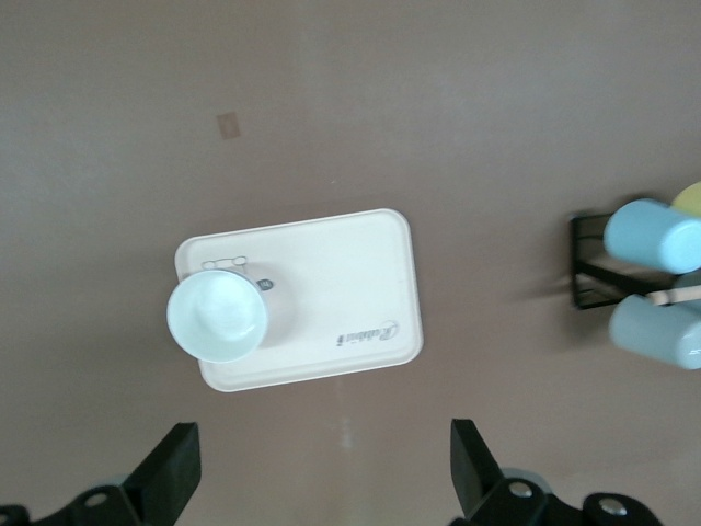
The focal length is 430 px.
Question: Tell me the distance from the viewpoint to the rack at pixel 585,262.
Answer: 55.8 cm

Question: I want the one farther from the camera, the tray at pixel 351,275 or the light blue cup at pixel 653,232.
Answer: the tray

Question: Identify whichever of the white cup at pixel 216,316 and pixel 606,437 lies farther from the camera.
Answer: pixel 606,437

Question: At what distance from the camera does pixel 139,413 appear?
Answer: 59.5 cm

Question: the depth at pixel 540,207?
Answer: 57.1 cm

Question: Please report the distance between the lens and pixel 624,378.
Answer: 63.4 cm

Question: Estimate the camera's range to pixel 265,116.
Answer: 52.3 cm

Question: What depth would a depth sensor at the camera report for pixel 593,118?
Answer: 55.1 cm

